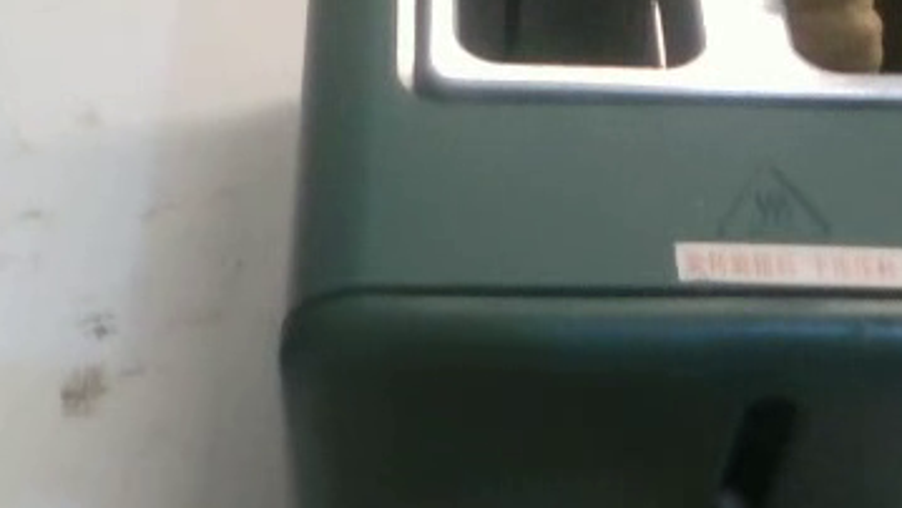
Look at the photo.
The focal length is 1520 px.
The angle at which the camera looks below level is 47 degrees.
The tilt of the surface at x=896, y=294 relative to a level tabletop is 14 degrees.
